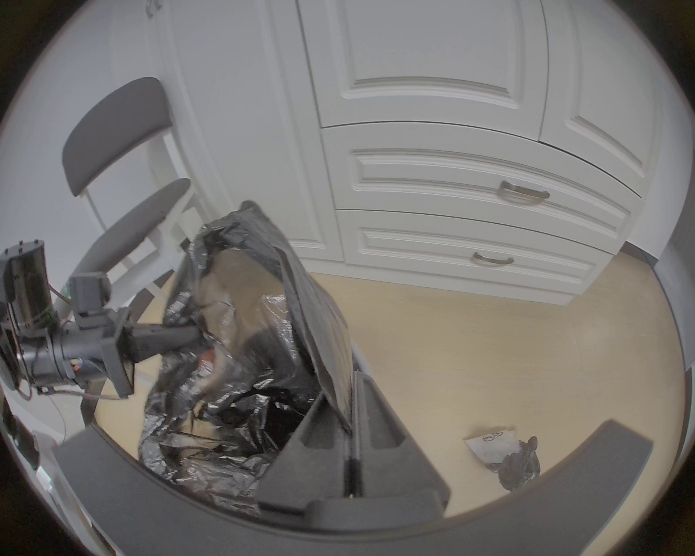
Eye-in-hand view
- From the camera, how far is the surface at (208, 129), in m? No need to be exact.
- 0.32 meters
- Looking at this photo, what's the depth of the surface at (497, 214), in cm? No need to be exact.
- 31 centimeters
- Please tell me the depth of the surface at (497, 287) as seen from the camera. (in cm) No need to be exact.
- 46 centimeters
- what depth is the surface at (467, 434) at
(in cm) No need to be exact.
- 29 centimeters
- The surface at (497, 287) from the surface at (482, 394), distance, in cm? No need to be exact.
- 31 centimeters
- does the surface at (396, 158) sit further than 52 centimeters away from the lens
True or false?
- False
